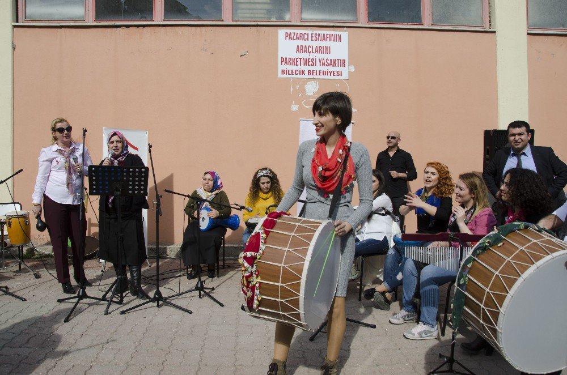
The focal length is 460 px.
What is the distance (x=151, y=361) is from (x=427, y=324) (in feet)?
7.57

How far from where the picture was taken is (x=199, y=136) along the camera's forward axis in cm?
738

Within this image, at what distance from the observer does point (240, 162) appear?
740 cm

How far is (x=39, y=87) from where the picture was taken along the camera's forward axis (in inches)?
288

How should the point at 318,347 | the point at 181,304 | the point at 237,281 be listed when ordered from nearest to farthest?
the point at 318,347
the point at 181,304
the point at 237,281

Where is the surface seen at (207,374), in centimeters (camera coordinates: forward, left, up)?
(332, 55, -134)

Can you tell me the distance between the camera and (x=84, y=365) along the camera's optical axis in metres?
3.43

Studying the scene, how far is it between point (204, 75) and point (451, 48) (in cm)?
401

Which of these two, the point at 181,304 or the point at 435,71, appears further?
the point at 435,71

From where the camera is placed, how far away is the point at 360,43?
743cm

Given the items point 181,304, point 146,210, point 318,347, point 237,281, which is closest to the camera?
point 318,347

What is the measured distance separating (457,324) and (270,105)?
17.0 ft

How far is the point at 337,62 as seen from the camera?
741 centimetres

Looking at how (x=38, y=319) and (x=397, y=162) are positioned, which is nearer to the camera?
(x=38, y=319)

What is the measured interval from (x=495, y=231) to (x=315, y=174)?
1.15 metres

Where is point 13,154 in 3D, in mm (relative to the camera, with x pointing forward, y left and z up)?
(7289, 4250, 523)

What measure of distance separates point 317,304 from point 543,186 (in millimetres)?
1920

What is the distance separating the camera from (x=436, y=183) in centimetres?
496

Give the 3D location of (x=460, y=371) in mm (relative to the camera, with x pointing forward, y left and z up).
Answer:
(3365, -1290, -1339)

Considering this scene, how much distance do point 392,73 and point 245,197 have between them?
10.2 feet

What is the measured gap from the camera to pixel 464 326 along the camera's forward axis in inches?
168

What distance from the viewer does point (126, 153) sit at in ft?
17.0

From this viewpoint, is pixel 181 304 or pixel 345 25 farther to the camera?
pixel 345 25
